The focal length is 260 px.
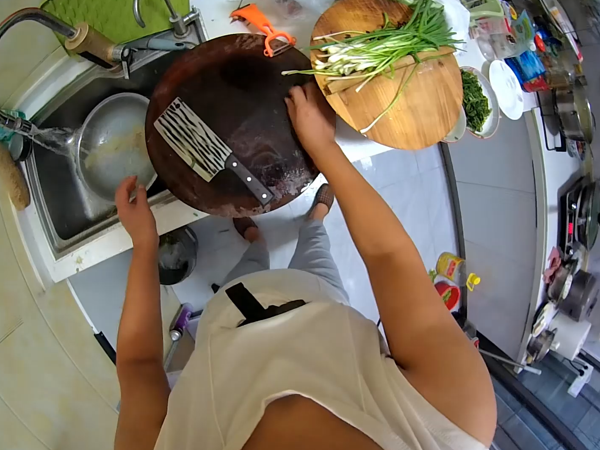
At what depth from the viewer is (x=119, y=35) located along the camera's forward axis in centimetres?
34.5

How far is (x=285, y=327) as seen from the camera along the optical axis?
1.032 feet

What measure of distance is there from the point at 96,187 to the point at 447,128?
0.904m

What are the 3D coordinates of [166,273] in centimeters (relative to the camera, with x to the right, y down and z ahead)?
(-66.9, 24.6, 117.6)

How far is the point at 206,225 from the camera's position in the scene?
1255mm

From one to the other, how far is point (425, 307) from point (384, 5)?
0.508 m

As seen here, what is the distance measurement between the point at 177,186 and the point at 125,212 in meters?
0.123

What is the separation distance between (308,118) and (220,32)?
0.313m

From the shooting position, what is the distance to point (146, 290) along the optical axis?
0.365m

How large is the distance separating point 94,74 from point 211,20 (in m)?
0.329

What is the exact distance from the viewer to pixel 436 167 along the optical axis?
1402mm

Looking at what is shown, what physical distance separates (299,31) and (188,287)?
1.300 m

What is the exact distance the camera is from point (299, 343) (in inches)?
11.28

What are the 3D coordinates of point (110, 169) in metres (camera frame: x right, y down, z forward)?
(-0.533, -0.156, 0.578)

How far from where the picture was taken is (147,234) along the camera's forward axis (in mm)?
388

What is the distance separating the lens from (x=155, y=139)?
0.447m

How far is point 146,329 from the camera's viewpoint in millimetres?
329

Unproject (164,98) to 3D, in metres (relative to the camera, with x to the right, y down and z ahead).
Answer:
(-0.272, -0.256, 0.429)
